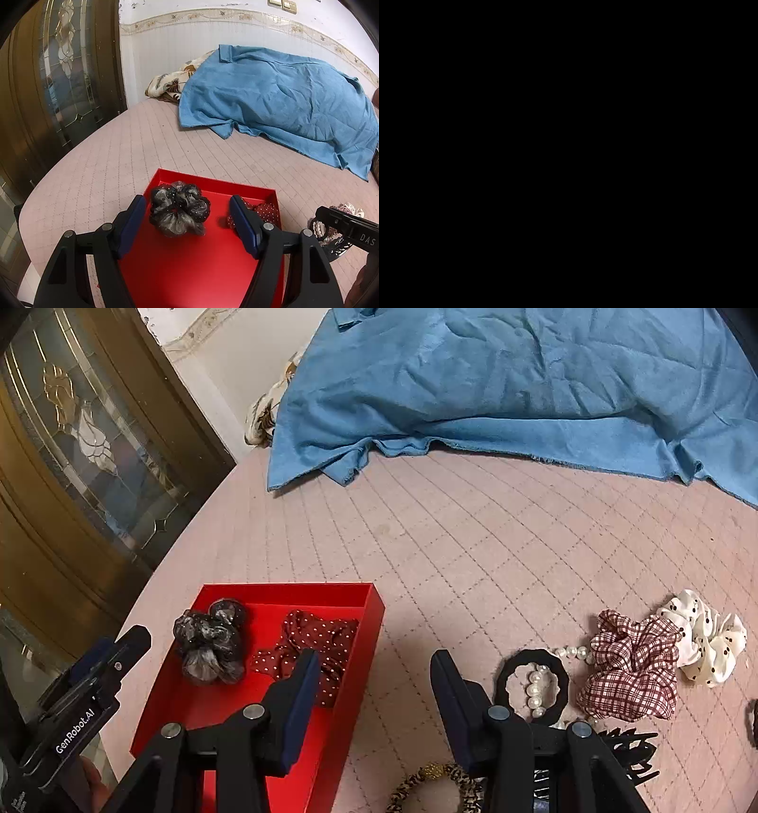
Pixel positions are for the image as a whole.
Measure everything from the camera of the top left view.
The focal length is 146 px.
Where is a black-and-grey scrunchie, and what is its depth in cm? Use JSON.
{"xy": [180, 211], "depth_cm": 20.4}
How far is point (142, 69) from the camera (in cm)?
87.7
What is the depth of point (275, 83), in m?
0.44
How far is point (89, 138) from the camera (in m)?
0.46
